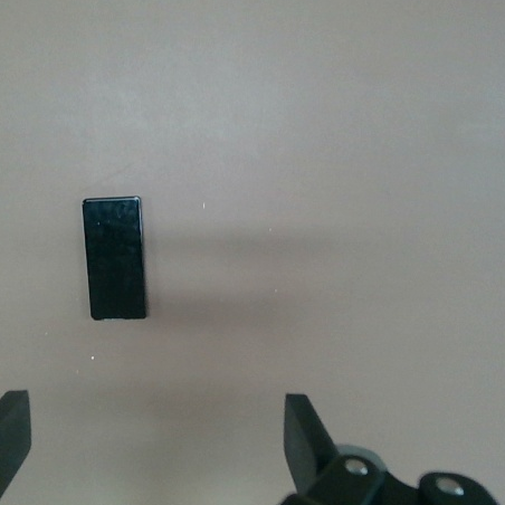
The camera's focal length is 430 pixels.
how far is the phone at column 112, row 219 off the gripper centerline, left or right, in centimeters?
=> Left by 8.3 centimeters
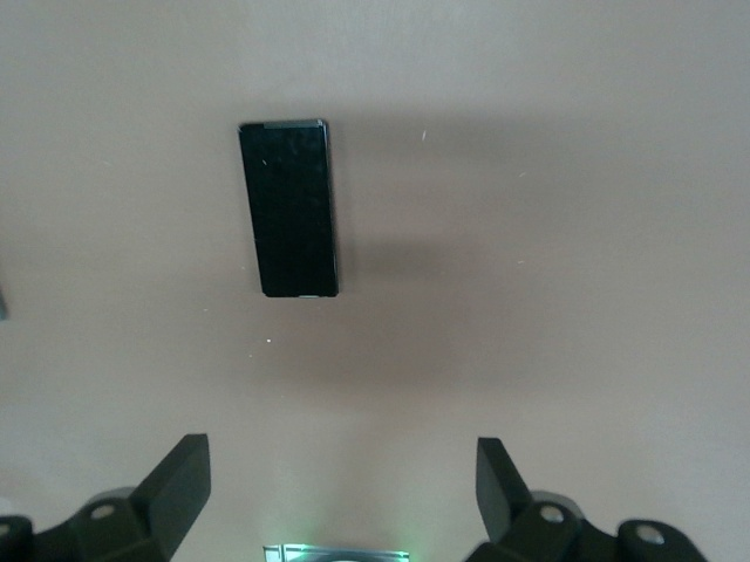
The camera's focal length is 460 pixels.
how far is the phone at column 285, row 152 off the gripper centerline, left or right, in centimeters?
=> Left by 6.4 centimeters
